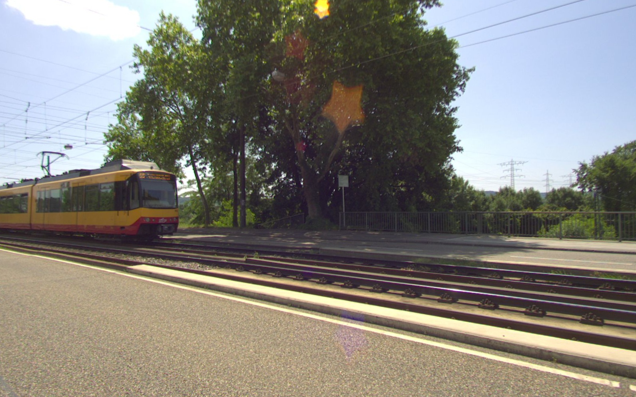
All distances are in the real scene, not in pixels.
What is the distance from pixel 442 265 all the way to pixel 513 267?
1639 mm

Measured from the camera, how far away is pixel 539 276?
9.06m

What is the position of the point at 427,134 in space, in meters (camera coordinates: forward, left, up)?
(23.58, -6.36, 3.64)

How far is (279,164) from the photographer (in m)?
37.6

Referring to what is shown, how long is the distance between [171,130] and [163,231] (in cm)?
2356

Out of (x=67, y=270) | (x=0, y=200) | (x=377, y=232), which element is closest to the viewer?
(x=67, y=270)

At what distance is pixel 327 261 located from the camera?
35.5 ft

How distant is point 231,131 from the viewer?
38130mm

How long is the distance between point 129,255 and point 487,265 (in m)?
12.1

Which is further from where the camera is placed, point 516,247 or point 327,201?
point 327,201

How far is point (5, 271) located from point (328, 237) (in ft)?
49.7

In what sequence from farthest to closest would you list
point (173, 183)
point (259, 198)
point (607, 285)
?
point (259, 198)
point (173, 183)
point (607, 285)

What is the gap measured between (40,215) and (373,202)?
23.0 meters

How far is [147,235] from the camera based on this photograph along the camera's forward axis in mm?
16205

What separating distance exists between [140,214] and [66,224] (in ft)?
26.0

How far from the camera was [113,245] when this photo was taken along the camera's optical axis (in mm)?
18744

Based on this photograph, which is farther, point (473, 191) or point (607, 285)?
point (473, 191)

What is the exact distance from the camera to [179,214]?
54.3ft

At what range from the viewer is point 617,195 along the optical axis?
60.5 metres

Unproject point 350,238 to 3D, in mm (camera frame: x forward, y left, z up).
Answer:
(21070, -1690, -2044)

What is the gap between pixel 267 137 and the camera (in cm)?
3708

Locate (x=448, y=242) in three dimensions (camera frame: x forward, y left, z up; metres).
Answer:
(17.56, -5.64, -1.84)
